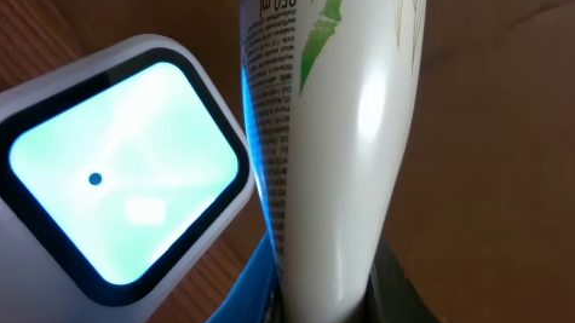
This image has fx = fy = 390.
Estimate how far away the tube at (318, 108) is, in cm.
7.7
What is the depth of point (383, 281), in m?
0.067
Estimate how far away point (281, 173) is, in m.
0.072
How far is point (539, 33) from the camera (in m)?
0.213
